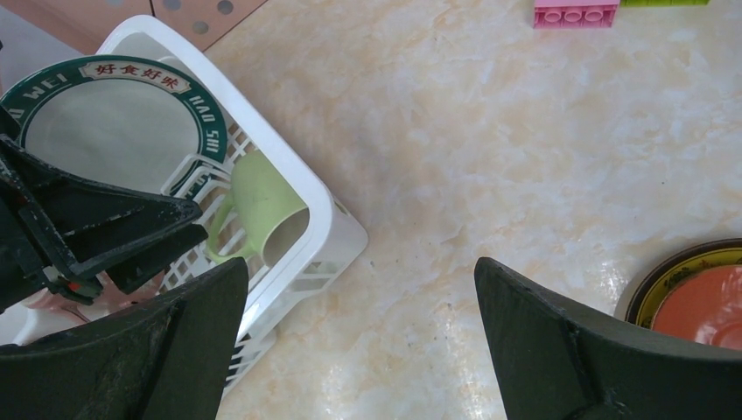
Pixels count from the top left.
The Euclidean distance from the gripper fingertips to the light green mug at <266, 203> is 19 centimetres.
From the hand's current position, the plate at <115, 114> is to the left.
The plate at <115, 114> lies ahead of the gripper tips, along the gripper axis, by 22 centimetres.
